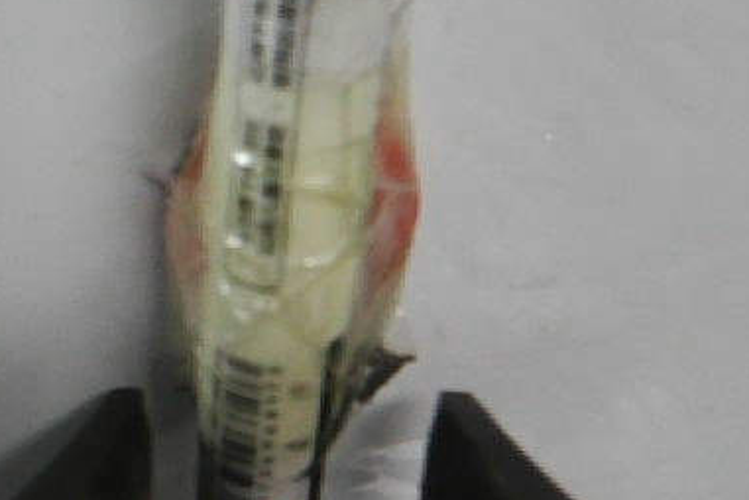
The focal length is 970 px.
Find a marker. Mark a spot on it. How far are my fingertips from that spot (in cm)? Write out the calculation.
Where the fingertips would meet: pixel (286, 460), depth ≈ 11.6 cm
Marker: pixel (295, 193), depth ≈ 9.0 cm
Ahead = object depth − fingertip depth = 9.0 − 11.6 = -2.6 cm
Right of the fingertips ≈ 0.1 cm
Down from the fingertips ≈ -3.2 cm
Total distance = √(ahead² + right² + down²) = √((-2.6)² + 0.1² + (-3.2)²) = 4.1 cm
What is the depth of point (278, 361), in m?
0.10
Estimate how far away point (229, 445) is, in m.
0.10
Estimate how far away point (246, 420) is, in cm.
10.1
